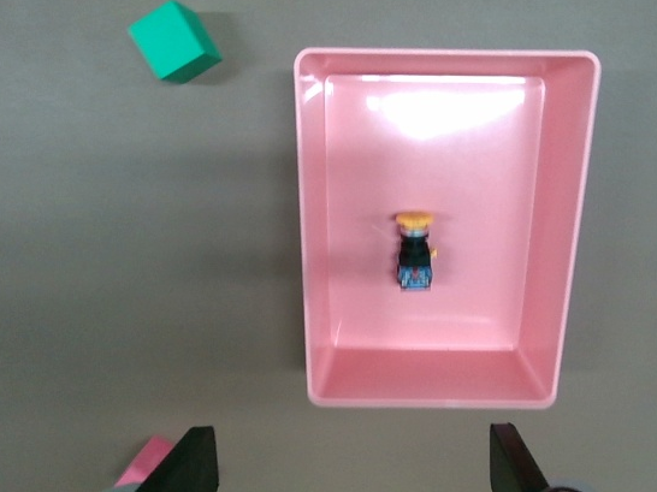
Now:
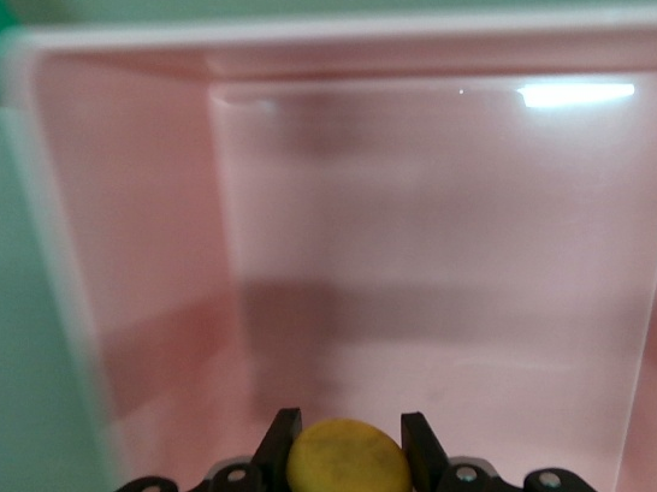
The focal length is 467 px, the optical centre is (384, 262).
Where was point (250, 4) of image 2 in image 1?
[347, 36]
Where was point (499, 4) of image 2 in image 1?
[464, 44]
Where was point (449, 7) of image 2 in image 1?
[442, 44]
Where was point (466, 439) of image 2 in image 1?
[446, 269]
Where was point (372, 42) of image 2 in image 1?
[429, 57]
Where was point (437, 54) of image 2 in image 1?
[445, 63]
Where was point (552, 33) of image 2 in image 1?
[491, 57]
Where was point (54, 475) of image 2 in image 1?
[177, 326]
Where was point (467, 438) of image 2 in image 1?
[446, 268]
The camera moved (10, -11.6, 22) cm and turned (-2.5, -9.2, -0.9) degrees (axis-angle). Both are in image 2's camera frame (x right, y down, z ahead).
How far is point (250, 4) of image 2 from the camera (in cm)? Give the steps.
Same point in image 1: (347, 36)
Lens distortion: small
With the camera's turn undone = (347, 36) rotated by (2.5, 9.2, 0.9) degrees = (426, 10)
Disparity in x = 426 - 250 = 176 px
Pixels from centre = 426 - 384 = 42 px
Depth = (focal length * move right - pixels from centre * move ahead) / disparity = (467 * 10 - 42 * 22) / 176 = (4670 - 924) / 176 = 3746 / 176 = 21.3 cm
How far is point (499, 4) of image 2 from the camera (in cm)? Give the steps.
Same point in image 1: (464, 44)
Lens distortion: small
With the camera's turn undone = (464, 44) rotated by (2.5, 9.2, 0.9) degrees = (551, 10)
Disparity in x = 551 - 499 = 52 px
Pixels from centre = 551 - 384 = 167 px
Depth = (focal length * move right - pixels from centre * move ahead) / disparity = (467 * 10 - 167 * 22) / 52 = (4670 - 3674) / 52 = 996 / 52 = 19.2 cm
